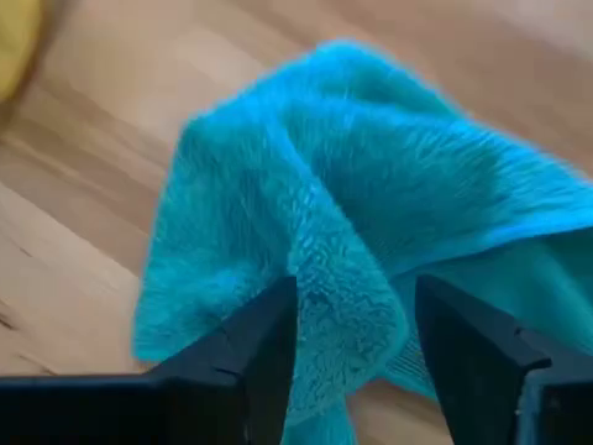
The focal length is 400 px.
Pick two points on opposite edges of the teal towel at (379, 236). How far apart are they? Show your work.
True span: about 12.8 cm
Opposite edges: (334, 41), (415, 390)
Apparent span = sqrt((415 - 334)^2 + (390 - 41)^2) = 358 px
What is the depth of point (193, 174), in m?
0.142
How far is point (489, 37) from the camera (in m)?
0.154
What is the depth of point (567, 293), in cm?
12.6
